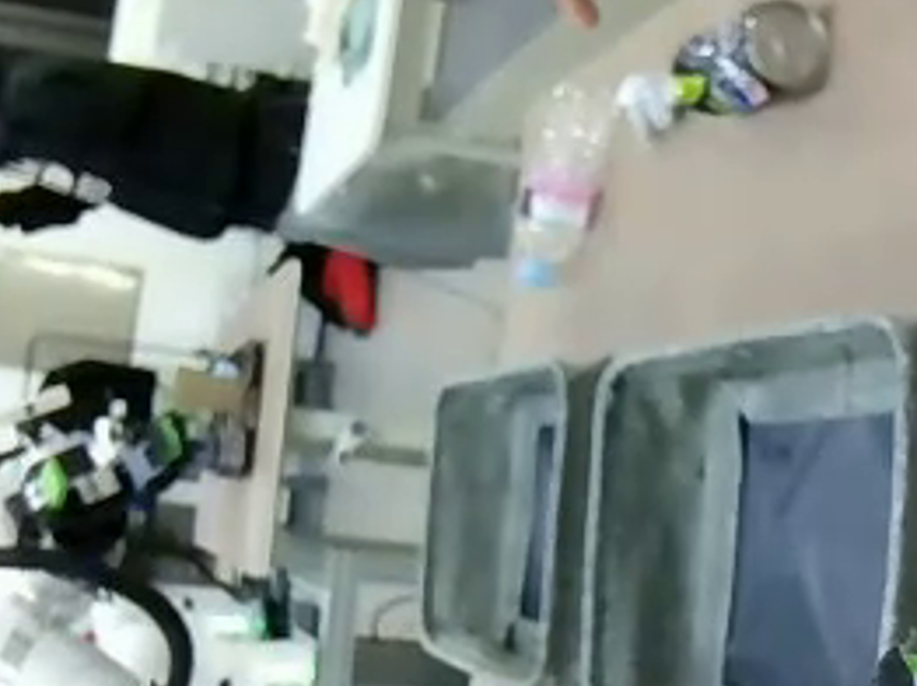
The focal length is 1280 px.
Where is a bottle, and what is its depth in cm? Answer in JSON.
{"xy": [568, 148], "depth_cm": 100.0}
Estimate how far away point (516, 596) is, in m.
1.052
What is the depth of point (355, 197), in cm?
225.7
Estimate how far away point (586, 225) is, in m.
1.025
